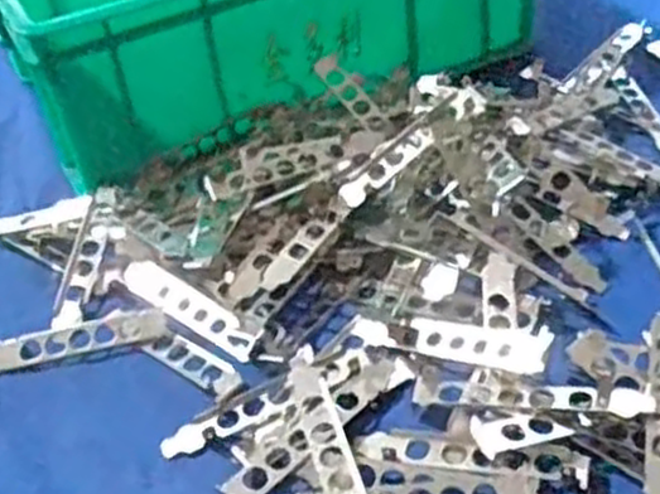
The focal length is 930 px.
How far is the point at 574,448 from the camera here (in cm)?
46.0

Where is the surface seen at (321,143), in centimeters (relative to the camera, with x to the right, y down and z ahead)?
(-0.6, -7.1, 63.5)

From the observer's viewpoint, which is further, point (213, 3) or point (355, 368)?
point (213, 3)

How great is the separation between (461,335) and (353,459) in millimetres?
96

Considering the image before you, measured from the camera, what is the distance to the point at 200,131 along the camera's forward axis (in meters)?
0.69

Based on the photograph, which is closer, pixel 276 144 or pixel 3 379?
pixel 3 379

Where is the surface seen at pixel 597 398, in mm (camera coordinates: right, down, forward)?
(135, 77, 472)

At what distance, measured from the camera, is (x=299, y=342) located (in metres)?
0.55

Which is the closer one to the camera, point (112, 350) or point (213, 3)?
point (112, 350)

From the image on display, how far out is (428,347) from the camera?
533mm

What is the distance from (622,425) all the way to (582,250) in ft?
0.48

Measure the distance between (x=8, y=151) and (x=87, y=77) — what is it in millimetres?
179

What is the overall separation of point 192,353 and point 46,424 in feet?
0.29

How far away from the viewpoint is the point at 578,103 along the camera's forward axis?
689 millimetres

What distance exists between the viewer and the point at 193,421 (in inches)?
20.33

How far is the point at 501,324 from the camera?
52.2 centimetres

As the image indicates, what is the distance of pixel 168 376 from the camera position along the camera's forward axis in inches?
21.56

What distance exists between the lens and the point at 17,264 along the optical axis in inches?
26.09

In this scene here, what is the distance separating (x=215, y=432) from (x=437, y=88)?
279 mm

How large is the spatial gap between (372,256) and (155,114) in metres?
0.20

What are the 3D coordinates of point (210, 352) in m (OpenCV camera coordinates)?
(-0.070, 0.062, 0.555)
